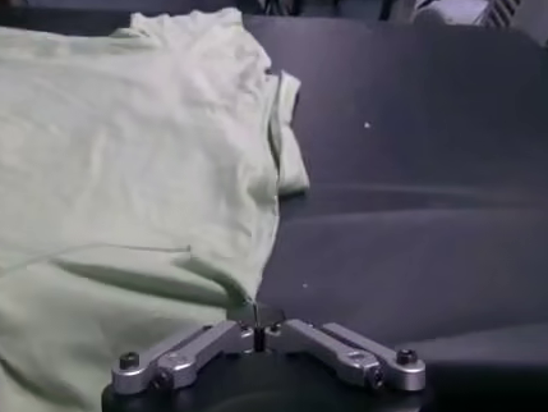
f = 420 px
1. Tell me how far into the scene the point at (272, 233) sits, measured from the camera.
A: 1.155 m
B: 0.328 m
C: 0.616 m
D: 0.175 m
B
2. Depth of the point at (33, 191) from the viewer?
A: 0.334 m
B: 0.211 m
A
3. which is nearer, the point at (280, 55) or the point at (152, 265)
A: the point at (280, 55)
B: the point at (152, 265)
B
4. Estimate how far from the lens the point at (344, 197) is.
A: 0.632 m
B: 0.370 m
B
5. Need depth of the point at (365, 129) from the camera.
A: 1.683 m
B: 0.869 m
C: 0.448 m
C
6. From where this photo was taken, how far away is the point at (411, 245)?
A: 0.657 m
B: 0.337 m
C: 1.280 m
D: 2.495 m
B
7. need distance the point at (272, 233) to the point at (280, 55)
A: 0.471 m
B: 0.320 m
B
